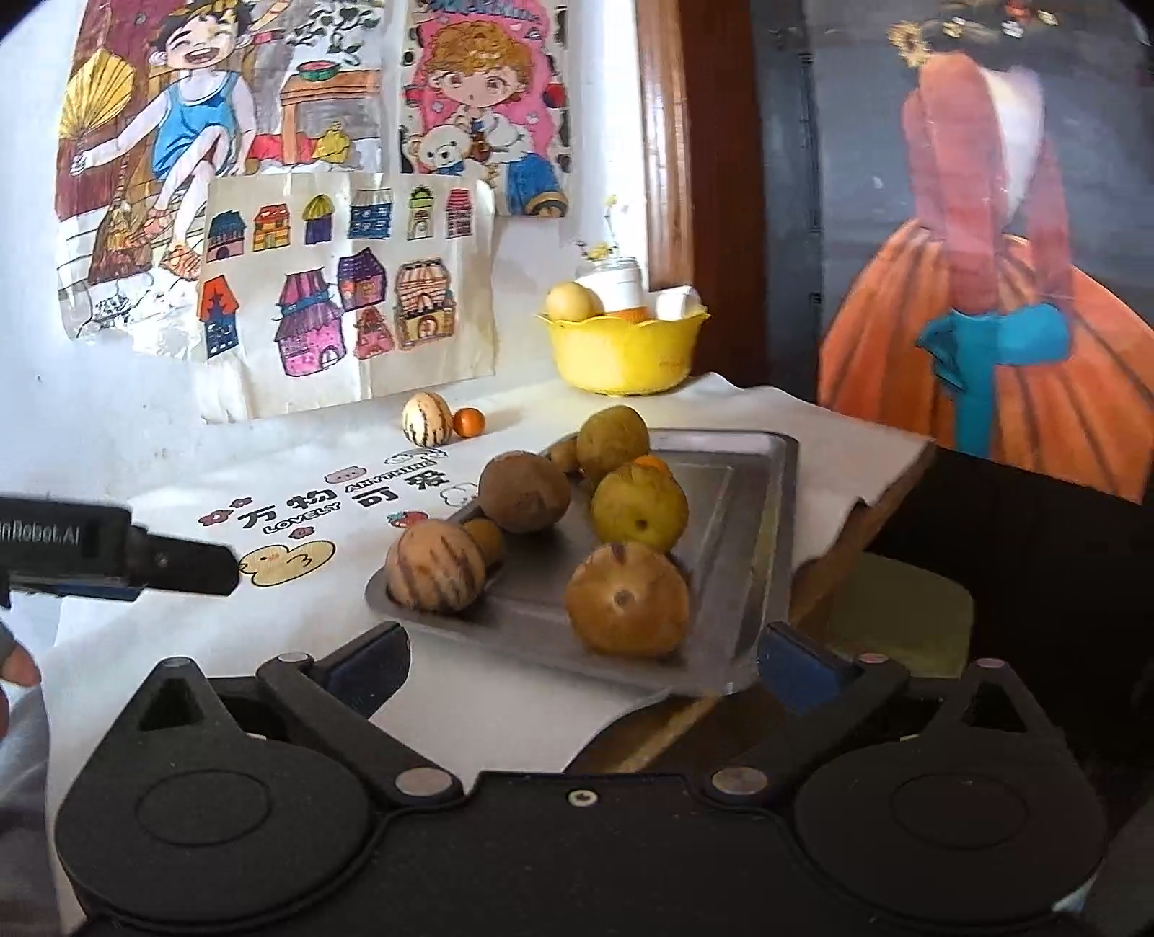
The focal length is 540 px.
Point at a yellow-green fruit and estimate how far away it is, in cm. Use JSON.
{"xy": [639, 502], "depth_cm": 27.0}
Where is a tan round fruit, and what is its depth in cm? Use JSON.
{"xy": [627, 600], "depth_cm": 20.4}
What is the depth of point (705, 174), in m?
0.649
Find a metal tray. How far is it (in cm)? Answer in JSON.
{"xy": [739, 479], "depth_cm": 38.4}
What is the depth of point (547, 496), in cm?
31.4
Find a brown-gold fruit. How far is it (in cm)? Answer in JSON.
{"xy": [523, 496], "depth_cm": 31.1}
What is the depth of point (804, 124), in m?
0.658
